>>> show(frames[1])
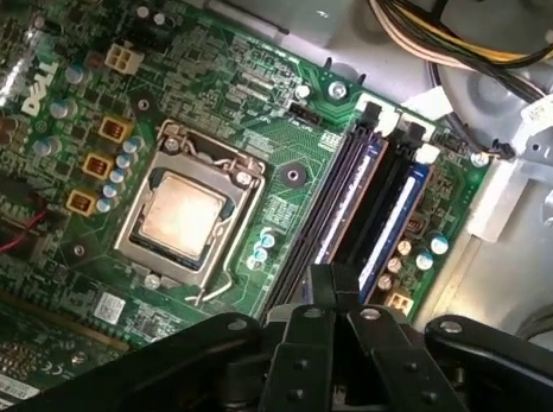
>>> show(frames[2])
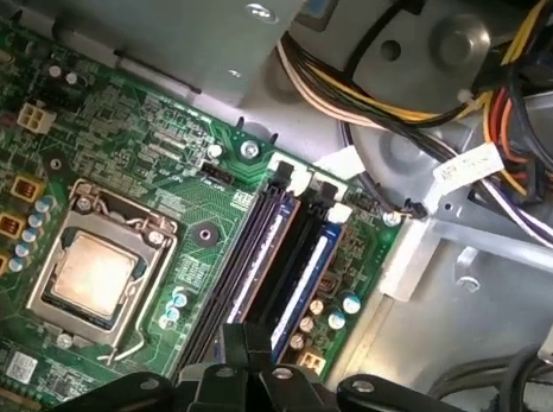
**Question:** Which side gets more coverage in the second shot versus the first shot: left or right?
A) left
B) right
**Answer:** B) right

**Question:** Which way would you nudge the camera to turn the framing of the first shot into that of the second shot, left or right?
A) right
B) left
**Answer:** A) right

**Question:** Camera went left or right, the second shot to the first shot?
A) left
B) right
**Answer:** A) left

